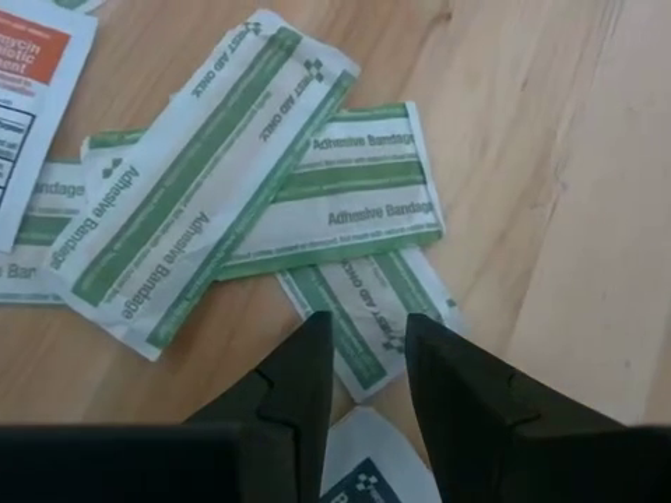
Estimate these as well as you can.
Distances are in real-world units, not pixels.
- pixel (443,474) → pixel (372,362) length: 1.3 inches
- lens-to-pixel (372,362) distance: 4.4 inches
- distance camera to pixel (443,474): 3.2 inches
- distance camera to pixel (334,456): 4.1 inches
